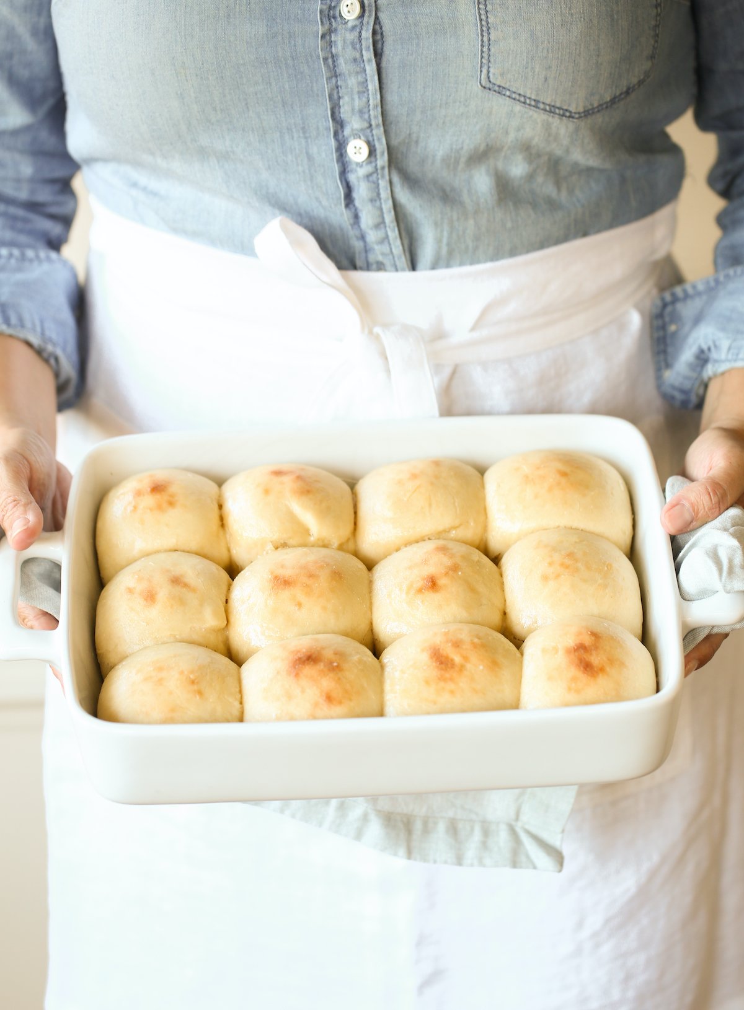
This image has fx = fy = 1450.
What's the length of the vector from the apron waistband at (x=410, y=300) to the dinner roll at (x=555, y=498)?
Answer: roughly 14.0 cm
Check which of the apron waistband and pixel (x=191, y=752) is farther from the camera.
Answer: The apron waistband is deeper.
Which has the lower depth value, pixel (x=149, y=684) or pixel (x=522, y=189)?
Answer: pixel (x=149, y=684)
